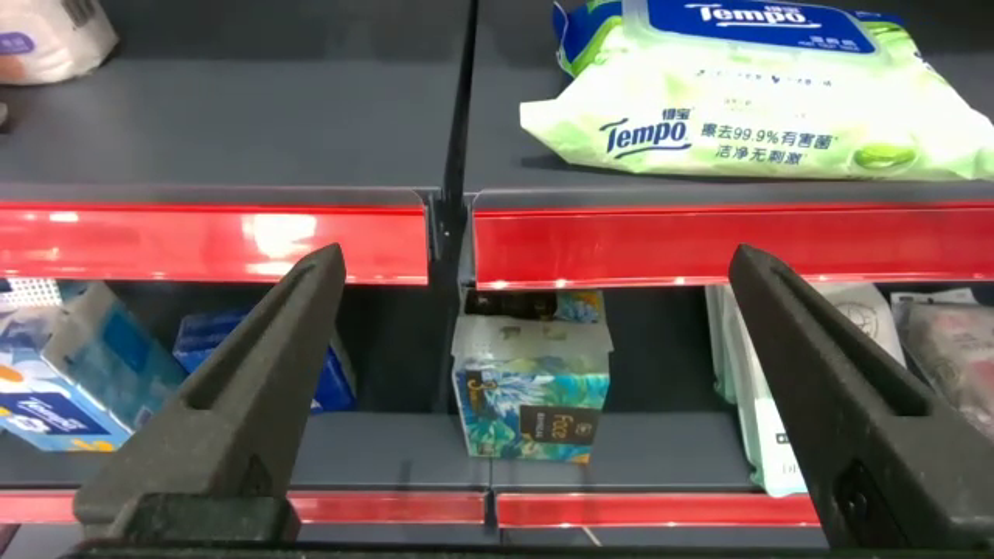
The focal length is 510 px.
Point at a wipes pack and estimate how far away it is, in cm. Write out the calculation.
Location: (730, 93)
Edge pixels: (571, 83), (959, 95)
Apparent span = sqrt((959 - 571)^2 + (95 - 83)^2) = 388 px
Real span: about 16.1 cm
Distance = focal length * real span / apparent span = 510 * 16.1 / 388 = 21.2 cm
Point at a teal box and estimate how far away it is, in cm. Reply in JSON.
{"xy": [528, 381], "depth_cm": 43.7}
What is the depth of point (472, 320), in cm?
44.9
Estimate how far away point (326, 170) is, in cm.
25.7
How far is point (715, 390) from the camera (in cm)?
63.2
